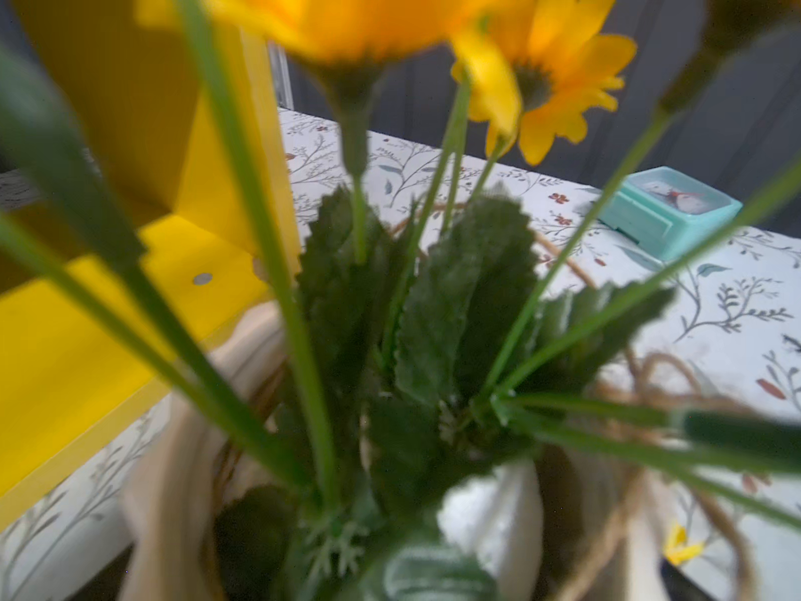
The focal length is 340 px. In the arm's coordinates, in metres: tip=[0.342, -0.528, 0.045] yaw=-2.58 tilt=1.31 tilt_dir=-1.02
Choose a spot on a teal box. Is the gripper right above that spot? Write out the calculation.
Teal box: pixel (669, 209)
Going straight down, the gripper lands at: (385, 525)
Error right in the image ≈ 0.183 m
Error up in the image ≈ 0.164 m
Image right, in the arm's axes = (cos(yaw), sin(yaw)) = (cos(-2.58), sin(-2.58)) = (-0.846, -0.533)
Image up, in the arm's axes = (-sin(yaw), cos(yaw)) = (0.533, -0.846)
Move = error right × image right + error up × image up = 0.183 × (-0.846, -0.533) + 0.164 × (0.533, -0.846) = (-0.067, -0.236) m
Goal = tip + move = (0.342, -0.528) + (-0.067, -0.236) = (0.275, -0.764) m
Distance to move = √((-0.067)² + (-0.236)²) = 0.245 m
Lined up (within 0.02 m)? 0.245 ≥ 0.02, so no
